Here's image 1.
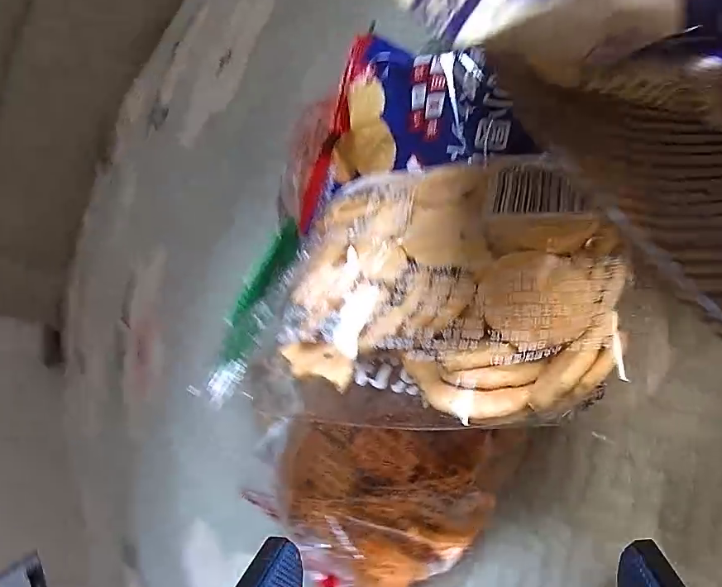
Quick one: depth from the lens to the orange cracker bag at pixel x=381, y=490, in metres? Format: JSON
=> {"estimate_m": 0.15}
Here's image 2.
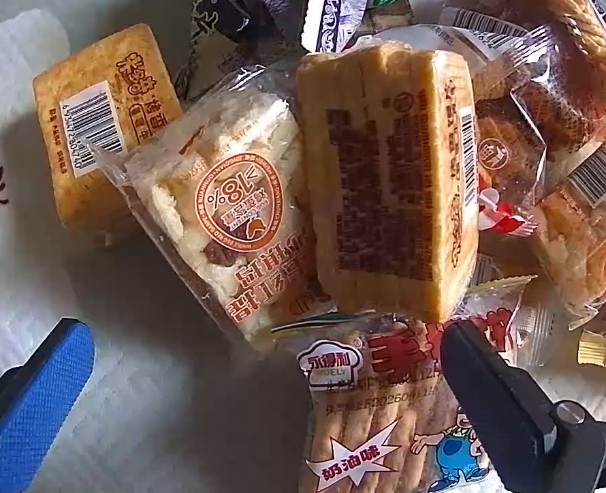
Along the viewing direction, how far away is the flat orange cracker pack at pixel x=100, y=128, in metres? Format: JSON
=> {"estimate_m": 0.14}
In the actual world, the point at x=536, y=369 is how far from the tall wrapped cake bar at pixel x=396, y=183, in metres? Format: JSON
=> {"estimate_m": 0.13}
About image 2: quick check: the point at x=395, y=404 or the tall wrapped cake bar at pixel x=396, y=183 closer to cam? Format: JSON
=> {"estimate": "tall wrapped cake bar at pixel x=396, y=183"}
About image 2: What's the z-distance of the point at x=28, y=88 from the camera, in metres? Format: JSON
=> {"estimate_m": 0.17}
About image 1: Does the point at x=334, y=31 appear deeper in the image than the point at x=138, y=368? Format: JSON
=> {"estimate": false}
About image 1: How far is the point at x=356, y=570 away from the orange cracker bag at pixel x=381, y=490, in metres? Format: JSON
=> {"estimate_m": 0.03}
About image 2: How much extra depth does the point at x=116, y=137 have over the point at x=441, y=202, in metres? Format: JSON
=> {"estimate_m": 0.04}
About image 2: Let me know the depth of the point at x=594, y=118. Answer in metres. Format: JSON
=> {"estimate_m": 0.15}
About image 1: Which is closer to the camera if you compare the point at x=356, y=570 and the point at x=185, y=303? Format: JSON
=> {"estimate": "point at x=356, y=570"}
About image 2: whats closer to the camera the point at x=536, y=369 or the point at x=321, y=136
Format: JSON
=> {"estimate": "point at x=321, y=136"}
